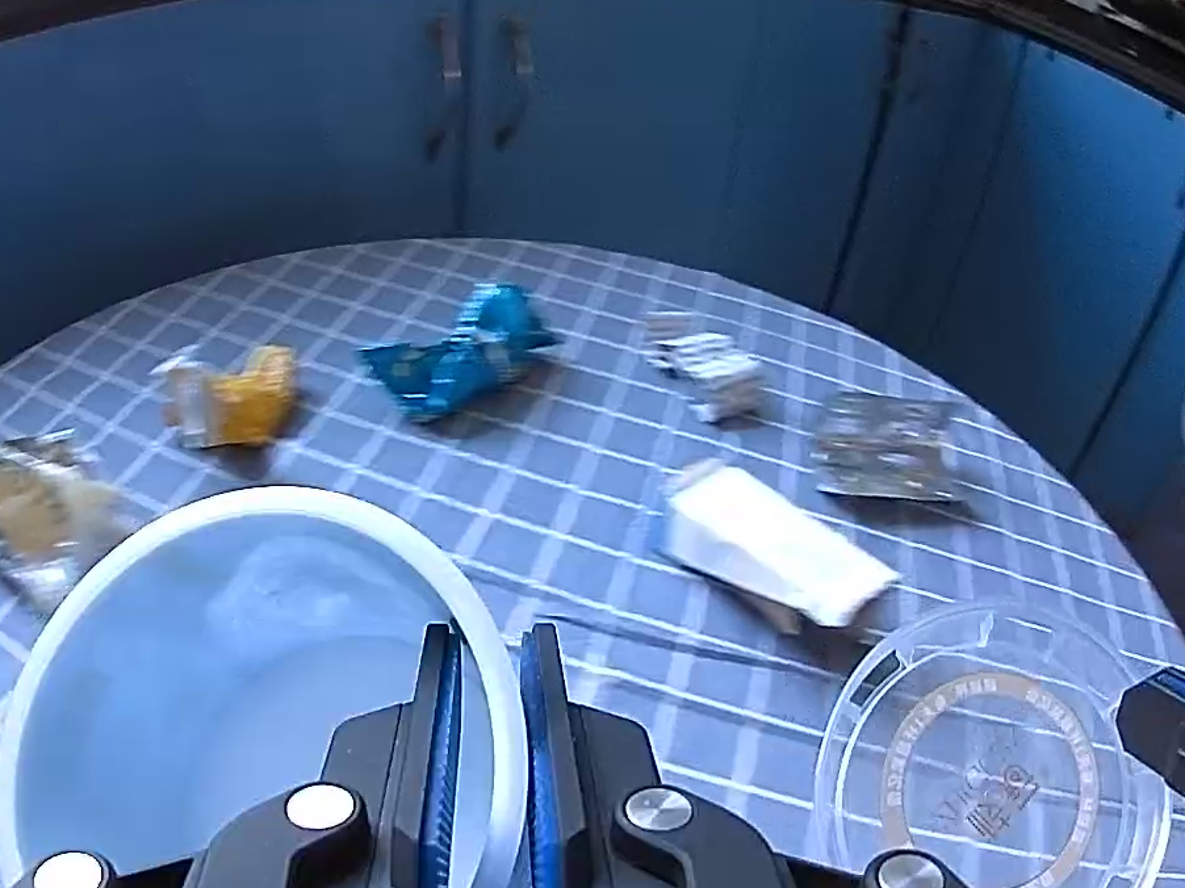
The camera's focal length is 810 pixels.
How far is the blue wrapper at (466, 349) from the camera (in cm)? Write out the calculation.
Real size ≈ 7.3 cm
Endpoints: (389, 390), (537, 312)
Apparent size = √((537 − 389)² + (390 − 312)²) = 167 px
Depth = focal length × real size / apparent size = 810 × 7.3 / 167 = 35.4 cm
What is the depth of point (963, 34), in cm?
99.2
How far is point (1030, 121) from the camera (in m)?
1.04
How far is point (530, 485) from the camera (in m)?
0.30
